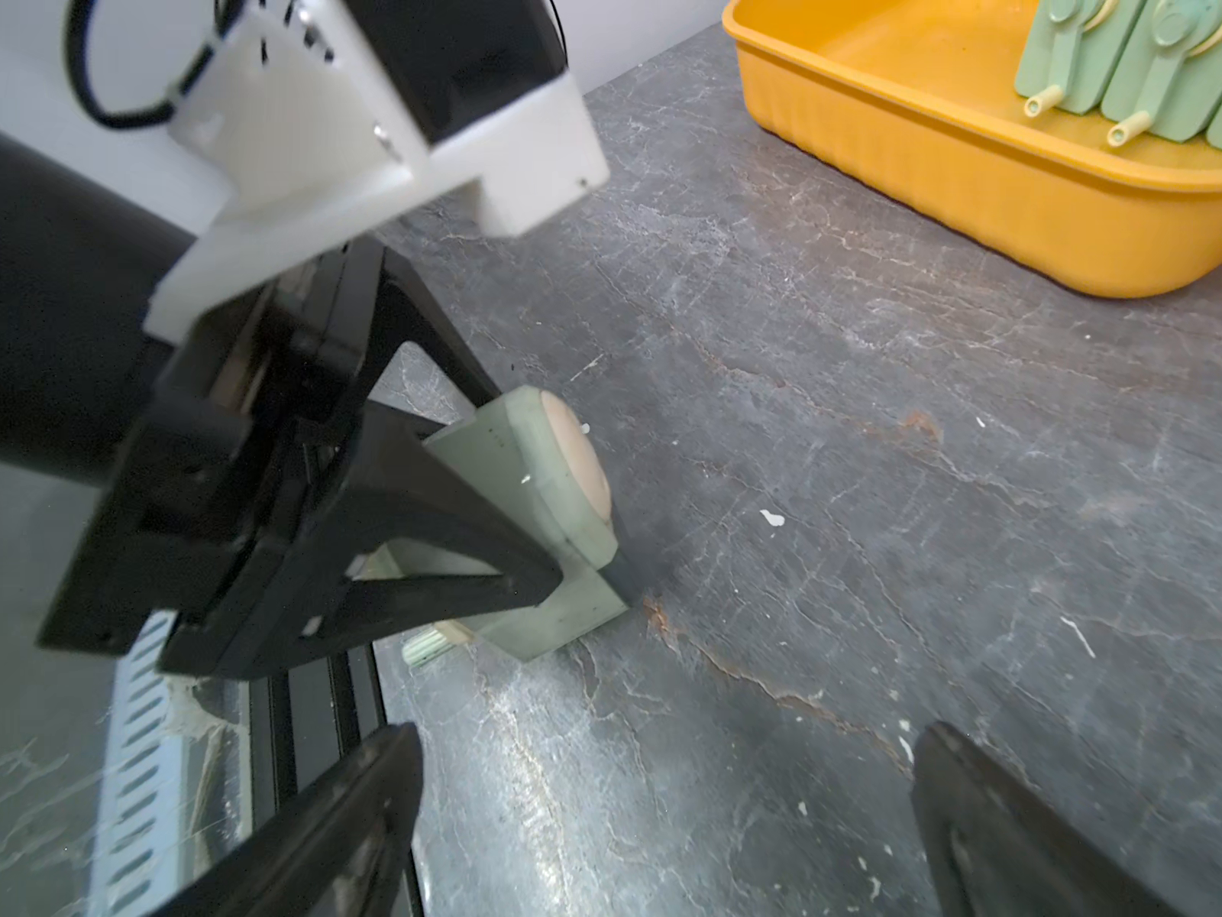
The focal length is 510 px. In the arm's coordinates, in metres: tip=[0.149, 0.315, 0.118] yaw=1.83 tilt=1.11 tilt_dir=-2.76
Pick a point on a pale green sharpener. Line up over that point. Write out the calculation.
Pale green sharpener: pixel (1054, 55)
Going straight down, the gripper lands at: (740, 802)
Error right in the picture ≈ 0.222 m
Error up in the picture ≈ 0.349 m
Picture right, in the arm's axes = (cos(yaw), sin(yaw)) = (cos(1.83), sin(1.83)) = (-0.256, 0.967)
Picture up, in the arm's axes = (-sin(yaw), cos(yaw)) = (-0.967, -0.256)
Move = error right × picture right + error up × picture up = 0.222 × (-0.256, 0.967) + 0.349 × (-0.967, -0.256) = (-0.394, 0.125) m
Target = tip + move = (0.149, 0.315) + (-0.394, 0.125) = (-0.245, 0.440) m
Length of the move = √((-0.394)² + 0.125²) = 0.413 m
Lined up before moving (within 0.02 m)? 0.413 ≥ 0.02, so no
